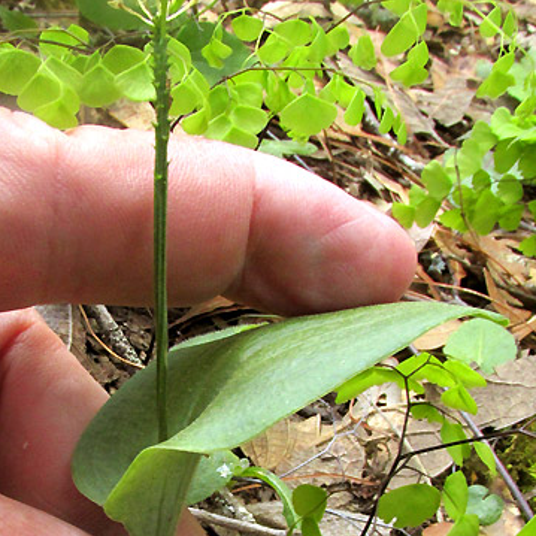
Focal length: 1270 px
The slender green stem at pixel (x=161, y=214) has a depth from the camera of 14.3cm.
